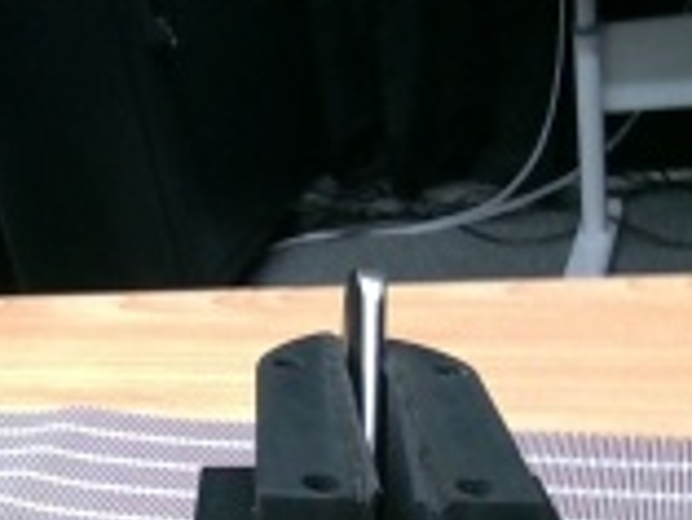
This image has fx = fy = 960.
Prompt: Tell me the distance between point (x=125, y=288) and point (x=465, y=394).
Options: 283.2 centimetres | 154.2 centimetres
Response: 154.2 centimetres

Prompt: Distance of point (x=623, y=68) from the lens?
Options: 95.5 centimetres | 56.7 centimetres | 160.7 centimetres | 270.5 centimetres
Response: 160.7 centimetres

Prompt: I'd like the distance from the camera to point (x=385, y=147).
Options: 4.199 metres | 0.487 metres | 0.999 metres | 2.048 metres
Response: 2.048 metres

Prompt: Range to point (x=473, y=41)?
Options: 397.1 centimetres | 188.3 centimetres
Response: 188.3 centimetres

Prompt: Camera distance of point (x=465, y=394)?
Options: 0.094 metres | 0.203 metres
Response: 0.094 metres

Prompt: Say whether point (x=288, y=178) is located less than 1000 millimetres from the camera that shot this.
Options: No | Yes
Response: No

